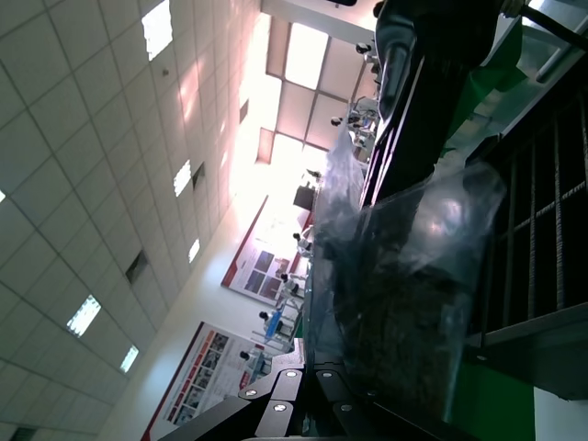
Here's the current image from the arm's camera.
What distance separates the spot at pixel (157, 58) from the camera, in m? 4.57 metres
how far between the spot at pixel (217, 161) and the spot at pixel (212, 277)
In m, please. 2.83 metres
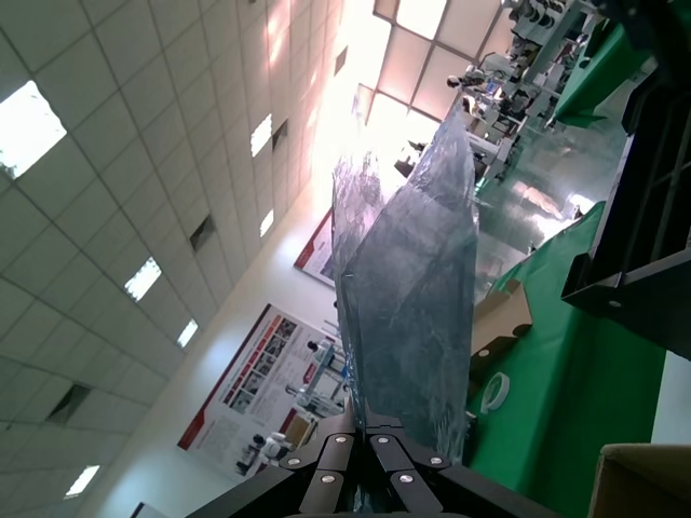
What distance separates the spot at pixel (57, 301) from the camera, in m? 4.21 metres
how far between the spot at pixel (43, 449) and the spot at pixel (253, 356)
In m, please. 3.51 metres
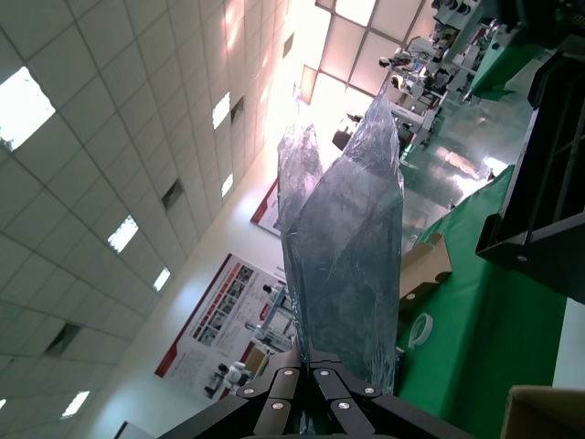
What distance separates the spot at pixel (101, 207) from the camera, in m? 4.66 metres
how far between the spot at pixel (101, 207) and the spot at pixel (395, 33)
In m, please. 6.85 metres
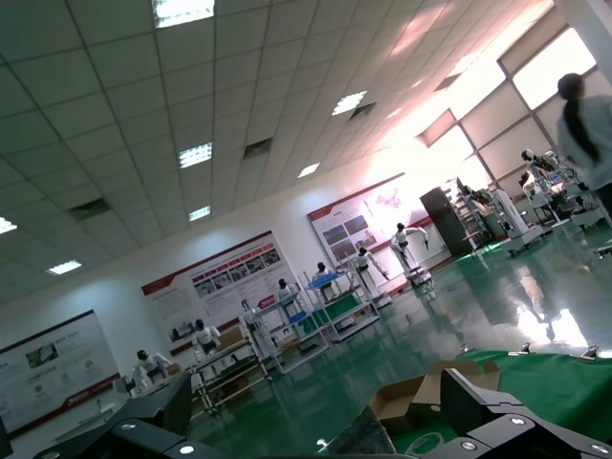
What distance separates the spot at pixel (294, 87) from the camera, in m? 5.20 metres
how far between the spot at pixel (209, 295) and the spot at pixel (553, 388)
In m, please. 7.54 metres
